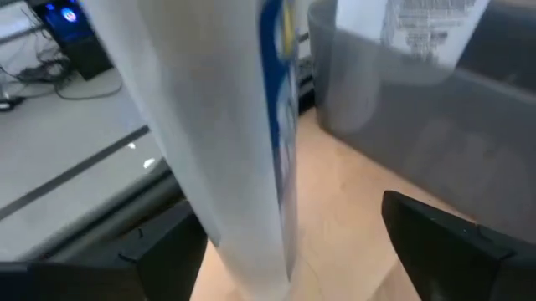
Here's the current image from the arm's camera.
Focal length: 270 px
Need to know: does aligning with the white bottle @ (202, 53) require a leftward move of the jaws? (Y/N) -> Y
Along the gripper frame's vertical axis, how far is the white bottle @ (202, 53) from where the gripper points? Give it in centimetres. -> up 5.6 centimetres
